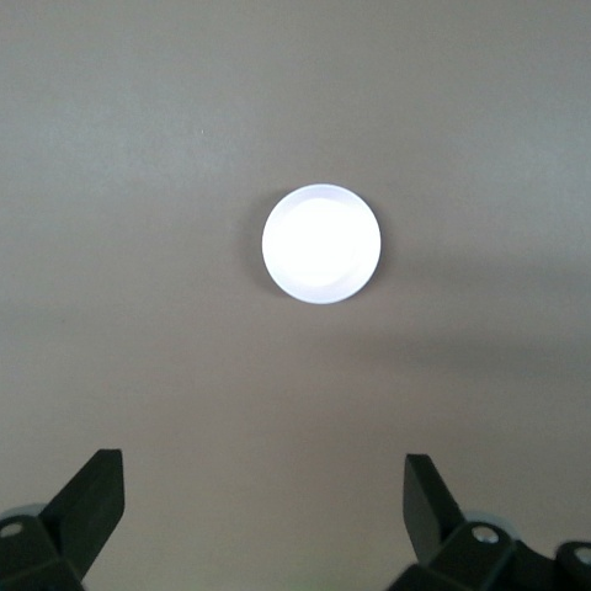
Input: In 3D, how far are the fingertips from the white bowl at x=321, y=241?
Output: The fingertips are 380 millimeters from the white bowl.
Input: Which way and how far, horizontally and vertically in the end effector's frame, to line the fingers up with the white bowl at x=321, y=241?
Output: It's 40 millimeters right and 95 millimeters up.
